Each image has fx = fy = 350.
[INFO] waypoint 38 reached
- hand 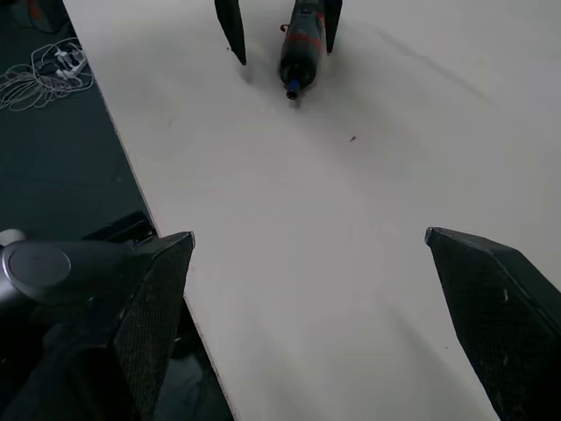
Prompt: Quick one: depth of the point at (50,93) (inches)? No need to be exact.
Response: 61

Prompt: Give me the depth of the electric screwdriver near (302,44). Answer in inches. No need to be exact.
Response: 12

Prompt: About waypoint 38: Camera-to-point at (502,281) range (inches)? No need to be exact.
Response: 3

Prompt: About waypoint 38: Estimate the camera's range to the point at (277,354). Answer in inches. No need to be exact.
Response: 8

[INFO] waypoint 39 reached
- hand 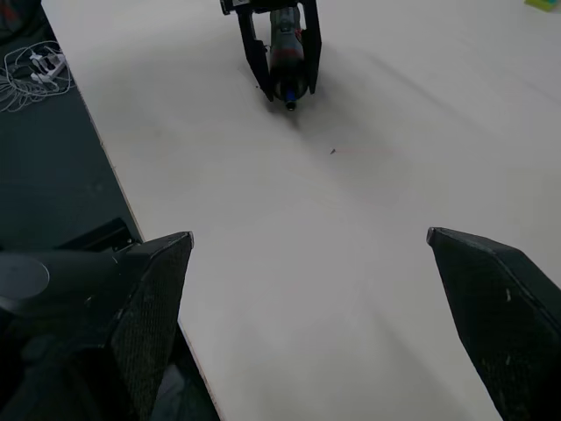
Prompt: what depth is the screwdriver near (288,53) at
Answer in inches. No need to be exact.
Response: 12

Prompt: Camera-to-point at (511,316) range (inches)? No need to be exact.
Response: 3

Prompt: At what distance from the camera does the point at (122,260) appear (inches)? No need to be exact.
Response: 3

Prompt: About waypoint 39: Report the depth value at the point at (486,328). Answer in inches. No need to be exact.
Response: 3

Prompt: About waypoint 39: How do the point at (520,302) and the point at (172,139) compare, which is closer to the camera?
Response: point at (520,302)

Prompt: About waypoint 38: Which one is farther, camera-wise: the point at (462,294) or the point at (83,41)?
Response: point at (83,41)

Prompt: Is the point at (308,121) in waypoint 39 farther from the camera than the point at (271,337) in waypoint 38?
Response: yes

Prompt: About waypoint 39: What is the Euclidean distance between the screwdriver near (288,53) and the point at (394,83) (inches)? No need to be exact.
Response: 4

